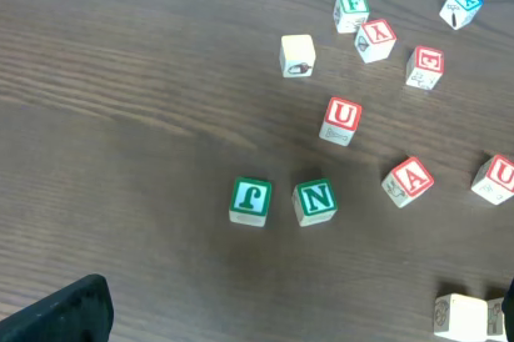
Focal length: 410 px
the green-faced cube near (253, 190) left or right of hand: Left.
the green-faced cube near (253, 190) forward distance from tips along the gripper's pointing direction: 216 millimetres.
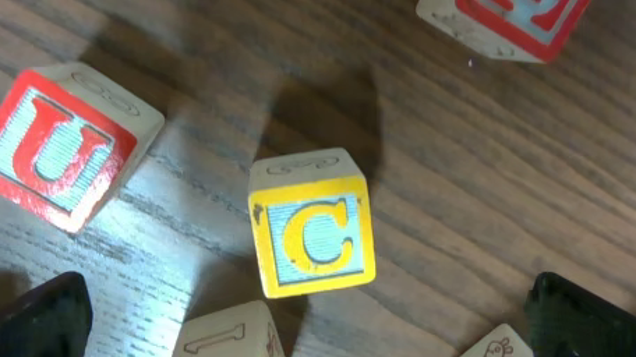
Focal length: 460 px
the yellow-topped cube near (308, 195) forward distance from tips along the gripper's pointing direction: 23 millimetres.
